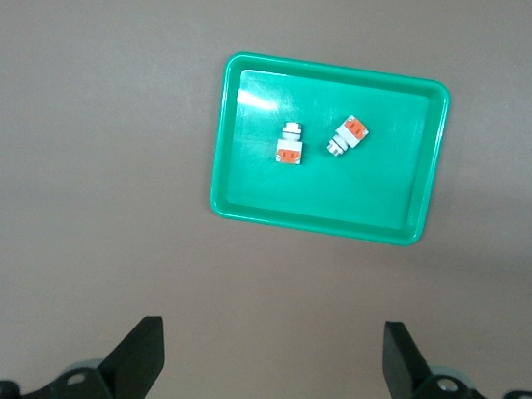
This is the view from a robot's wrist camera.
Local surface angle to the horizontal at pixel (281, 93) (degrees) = 1
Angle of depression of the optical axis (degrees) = 78
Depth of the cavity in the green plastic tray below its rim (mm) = 23
